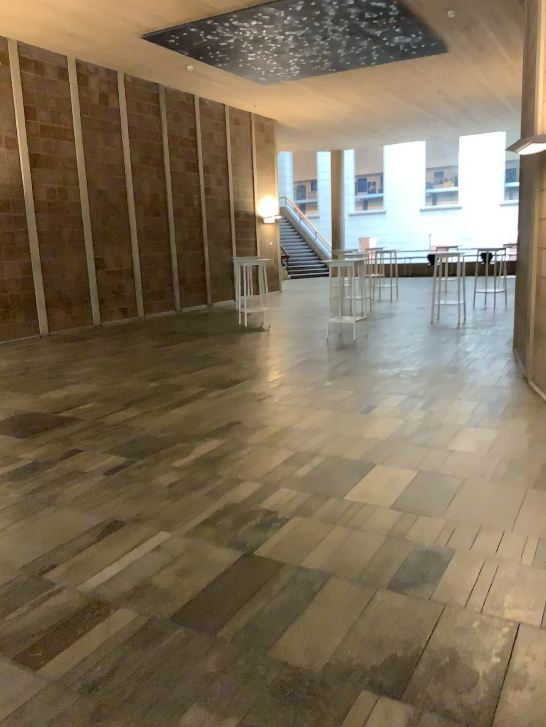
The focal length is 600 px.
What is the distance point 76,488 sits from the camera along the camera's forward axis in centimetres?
376

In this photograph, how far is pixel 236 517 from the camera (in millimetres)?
3326

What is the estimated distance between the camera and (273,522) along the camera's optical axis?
3.25 meters

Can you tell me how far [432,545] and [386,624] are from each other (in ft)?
2.27

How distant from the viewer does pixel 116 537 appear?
10.3 ft

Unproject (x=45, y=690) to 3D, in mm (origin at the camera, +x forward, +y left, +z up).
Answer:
(2090, 792, -1140)

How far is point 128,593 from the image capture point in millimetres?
2621

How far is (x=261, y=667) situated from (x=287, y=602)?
406 mm

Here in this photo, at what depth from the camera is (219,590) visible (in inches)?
103

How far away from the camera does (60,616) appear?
2.48 m

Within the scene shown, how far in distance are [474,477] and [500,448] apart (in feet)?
1.87

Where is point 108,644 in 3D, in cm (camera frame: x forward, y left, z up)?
(229, 63, -108)

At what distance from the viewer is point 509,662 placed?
83.9 inches

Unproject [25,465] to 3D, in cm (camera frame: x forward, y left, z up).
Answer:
(415, 171, -72)

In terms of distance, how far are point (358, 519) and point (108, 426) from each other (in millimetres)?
2487

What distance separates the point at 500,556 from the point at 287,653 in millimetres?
1188

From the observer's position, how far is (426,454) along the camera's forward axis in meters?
4.16
